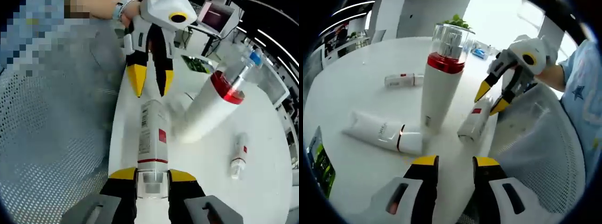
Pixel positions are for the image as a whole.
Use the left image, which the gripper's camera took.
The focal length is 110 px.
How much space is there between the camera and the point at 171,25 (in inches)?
5.56

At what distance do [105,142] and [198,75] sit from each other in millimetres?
329

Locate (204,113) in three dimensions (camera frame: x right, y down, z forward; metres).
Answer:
(0.062, 0.002, 0.115)

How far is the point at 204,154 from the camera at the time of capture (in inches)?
7.08

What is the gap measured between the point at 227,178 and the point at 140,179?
19.1 cm

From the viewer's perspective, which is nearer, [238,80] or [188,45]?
[238,80]

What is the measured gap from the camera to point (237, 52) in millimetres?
73

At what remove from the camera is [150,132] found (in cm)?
12.3

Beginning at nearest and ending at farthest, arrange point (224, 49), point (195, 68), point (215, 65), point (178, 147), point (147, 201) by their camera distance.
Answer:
1. point (147, 201)
2. point (178, 147)
3. point (195, 68)
4. point (215, 65)
5. point (224, 49)

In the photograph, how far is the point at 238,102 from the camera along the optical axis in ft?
0.29

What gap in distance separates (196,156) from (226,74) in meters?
0.15

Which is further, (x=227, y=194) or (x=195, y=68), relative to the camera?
(x=195, y=68)

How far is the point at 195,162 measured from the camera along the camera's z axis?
169mm

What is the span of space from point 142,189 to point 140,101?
164mm

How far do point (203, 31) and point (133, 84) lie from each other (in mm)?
607

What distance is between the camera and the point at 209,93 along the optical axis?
0.10m

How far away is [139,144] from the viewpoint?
0.12m

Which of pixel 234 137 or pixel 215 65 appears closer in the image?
pixel 234 137

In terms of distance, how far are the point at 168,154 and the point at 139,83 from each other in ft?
0.39

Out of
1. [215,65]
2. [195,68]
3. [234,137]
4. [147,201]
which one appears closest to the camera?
[147,201]

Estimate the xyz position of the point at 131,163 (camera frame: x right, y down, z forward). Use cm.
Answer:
(-2.8, 7.6, 15.1)

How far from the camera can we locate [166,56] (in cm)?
17.5

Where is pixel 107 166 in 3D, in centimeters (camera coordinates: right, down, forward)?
(-6.4, 8.1, 14.7)
